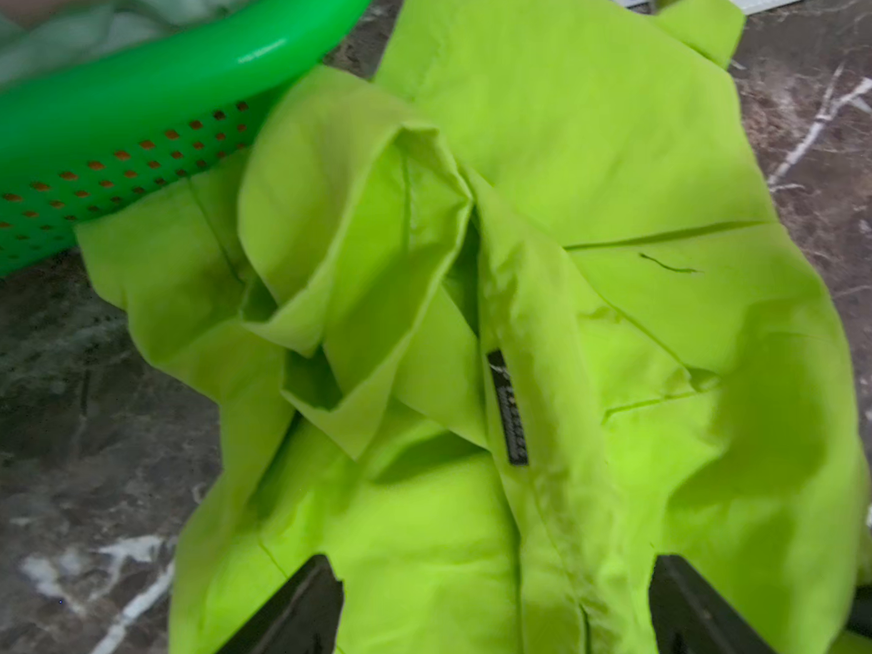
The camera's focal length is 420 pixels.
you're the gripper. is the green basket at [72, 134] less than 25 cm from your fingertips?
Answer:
Yes
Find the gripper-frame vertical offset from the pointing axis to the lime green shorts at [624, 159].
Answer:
Up 7.1 cm
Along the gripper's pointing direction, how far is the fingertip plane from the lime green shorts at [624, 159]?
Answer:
About 12.6 cm
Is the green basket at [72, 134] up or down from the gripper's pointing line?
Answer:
Up
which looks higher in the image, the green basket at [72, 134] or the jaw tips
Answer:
The green basket at [72, 134]
